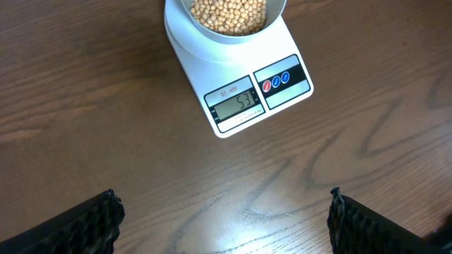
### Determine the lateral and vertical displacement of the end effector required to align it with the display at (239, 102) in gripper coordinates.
right by 1.4 centimeters / down by 3.2 centimeters

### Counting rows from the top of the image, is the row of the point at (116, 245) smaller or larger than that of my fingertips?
larger

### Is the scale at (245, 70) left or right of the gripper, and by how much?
right by 2.2 centimeters

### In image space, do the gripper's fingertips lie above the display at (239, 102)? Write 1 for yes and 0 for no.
0

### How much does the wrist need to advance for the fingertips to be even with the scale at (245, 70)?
23.4 centimeters

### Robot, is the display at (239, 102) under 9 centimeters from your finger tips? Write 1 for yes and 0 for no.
0

